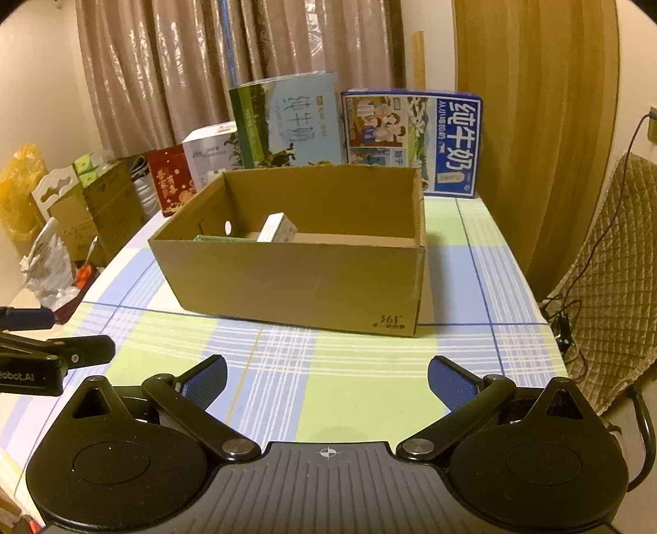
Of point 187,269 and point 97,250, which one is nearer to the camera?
point 187,269

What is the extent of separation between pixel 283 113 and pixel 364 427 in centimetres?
53.4

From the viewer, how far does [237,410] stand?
30.3cm

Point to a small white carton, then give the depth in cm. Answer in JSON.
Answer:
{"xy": [276, 228], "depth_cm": 40.7}

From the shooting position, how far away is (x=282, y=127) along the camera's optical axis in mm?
533

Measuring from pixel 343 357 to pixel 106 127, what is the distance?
205.2cm

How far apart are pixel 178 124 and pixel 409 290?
1629 millimetres

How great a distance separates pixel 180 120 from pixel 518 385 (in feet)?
5.804

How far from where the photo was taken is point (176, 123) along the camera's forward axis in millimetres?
1354

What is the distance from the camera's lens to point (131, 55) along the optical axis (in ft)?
3.512

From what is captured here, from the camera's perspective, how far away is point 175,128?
137.3cm

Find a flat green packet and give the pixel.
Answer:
[214, 239]

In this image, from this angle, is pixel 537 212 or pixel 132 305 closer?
pixel 132 305

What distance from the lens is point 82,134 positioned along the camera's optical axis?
52.45 inches

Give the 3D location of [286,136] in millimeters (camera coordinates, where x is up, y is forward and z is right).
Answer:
(288, 546, -79)

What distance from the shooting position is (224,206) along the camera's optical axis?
51.0 cm

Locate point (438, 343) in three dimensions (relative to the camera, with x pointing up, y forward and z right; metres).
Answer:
(-0.071, 0.344, 0.132)

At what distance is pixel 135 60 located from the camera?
43.06 inches

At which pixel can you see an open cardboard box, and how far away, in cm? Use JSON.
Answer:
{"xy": [295, 284], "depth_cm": 33.4}

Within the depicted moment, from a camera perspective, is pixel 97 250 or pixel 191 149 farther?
pixel 97 250
